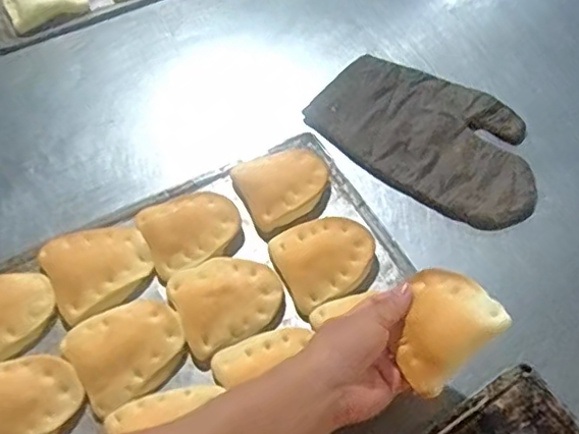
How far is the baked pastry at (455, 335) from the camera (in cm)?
47.8
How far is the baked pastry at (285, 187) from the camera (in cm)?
66.4
